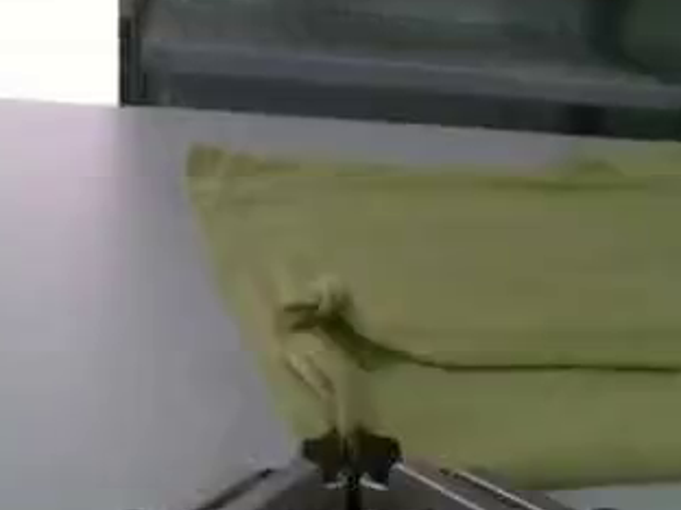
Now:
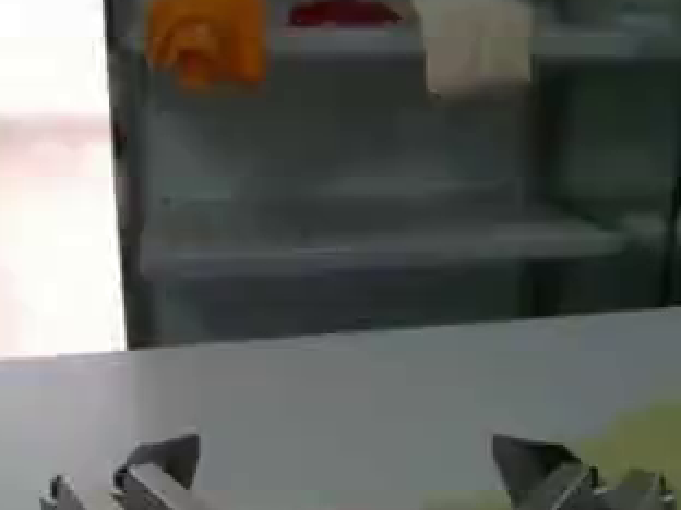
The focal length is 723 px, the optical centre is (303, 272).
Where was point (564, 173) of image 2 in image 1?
[629, 20]
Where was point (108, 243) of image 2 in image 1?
[111, 41]
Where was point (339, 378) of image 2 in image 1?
[373, 161]
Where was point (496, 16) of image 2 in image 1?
out of view
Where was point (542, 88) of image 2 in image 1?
out of view
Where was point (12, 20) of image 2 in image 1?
out of view
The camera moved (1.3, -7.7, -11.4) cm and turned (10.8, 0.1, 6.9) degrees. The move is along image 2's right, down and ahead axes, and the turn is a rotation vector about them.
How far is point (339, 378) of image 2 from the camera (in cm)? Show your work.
Match in image 1: (373, 161)
Lens distortion: small
Without the rotation = (373, 161) rotated by (-10.8, -0.1, -6.9) degrees = (365, 290)
Shift in y = 290 - 378 = -88 px
Pixels from centre = 290 - 272 = 18 px
Depth = (focal length × move down - pixels from centre × move ahead) / shift = (723 × (-7.7) - 18 × (-11.4)) / (-88) = (-5567.1 - (-205.2)) / (-88) = -5361.9 / (-88) = 60.9 cm
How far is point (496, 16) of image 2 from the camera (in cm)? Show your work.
Match in image 1: out of view, so can't triangulate
Depth ≈ 119.6 cm
